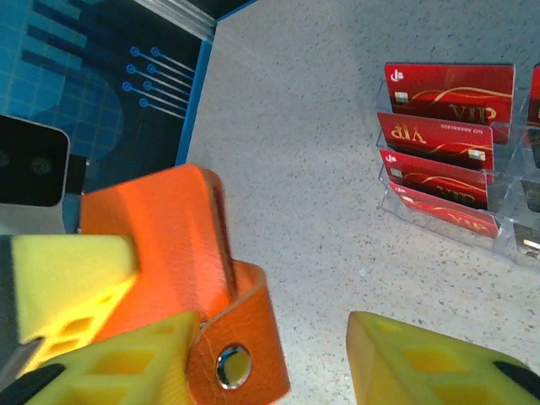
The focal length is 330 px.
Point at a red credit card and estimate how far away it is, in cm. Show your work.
Pixel: (464, 93)
Opposite edges: (389, 93), (512, 95)
Apparent size = √((512 - 389)² + (95 - 93)²) = 123 px
True size ≈ 8.3 cm
Depth = focal length × true size / apparent size = 330 × 8.3 / 123 = 22.3 cm
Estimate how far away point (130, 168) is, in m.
0.687
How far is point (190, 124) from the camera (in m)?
0.722
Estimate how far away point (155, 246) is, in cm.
10.1
